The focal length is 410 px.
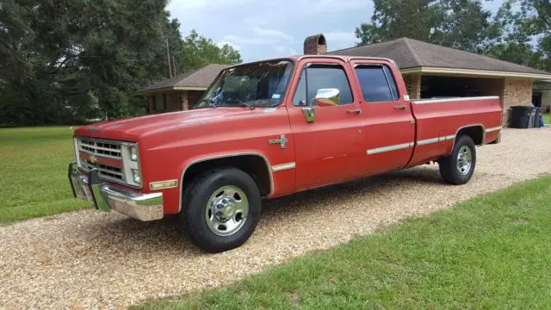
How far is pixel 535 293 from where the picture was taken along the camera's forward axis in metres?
3.18

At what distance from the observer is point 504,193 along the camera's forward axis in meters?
6.13

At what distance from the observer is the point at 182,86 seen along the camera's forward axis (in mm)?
23312

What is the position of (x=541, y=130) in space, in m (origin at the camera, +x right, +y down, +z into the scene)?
(11.83, -1.09, 18.45)

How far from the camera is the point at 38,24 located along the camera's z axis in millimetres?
19938

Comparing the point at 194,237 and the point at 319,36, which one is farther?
the point at 319,36

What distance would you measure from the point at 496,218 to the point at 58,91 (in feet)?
151

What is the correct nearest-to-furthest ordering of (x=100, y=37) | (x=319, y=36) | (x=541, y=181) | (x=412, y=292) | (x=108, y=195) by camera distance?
(x=412, y=292)
(x=108, y=195)
(x=541, y=181)
(x=319, y=36)
(x=100, y=37)

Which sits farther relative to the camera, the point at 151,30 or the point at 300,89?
the point at 151,30

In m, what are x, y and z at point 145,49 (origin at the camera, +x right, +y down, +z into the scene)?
(-7.94, -6.42, 25.23)

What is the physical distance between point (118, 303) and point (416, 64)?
47.9 ft

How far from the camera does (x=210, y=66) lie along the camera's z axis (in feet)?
92.1

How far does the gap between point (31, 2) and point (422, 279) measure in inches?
781

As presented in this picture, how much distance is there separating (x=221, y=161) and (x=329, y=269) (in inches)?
59.9

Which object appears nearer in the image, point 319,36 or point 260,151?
point 260,151

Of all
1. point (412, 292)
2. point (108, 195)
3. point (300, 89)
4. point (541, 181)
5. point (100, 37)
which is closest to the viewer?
point (412, 292)

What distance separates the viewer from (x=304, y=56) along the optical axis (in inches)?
195

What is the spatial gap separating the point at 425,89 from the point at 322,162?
19.5 meters

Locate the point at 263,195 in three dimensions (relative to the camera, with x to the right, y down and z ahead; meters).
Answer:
(-0.13, 0.44, 4.59)

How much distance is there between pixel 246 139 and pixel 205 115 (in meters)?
0.50

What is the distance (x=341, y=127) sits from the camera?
499 cm

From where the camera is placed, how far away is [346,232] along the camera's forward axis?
470 cm

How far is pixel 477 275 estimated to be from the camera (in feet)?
11.3
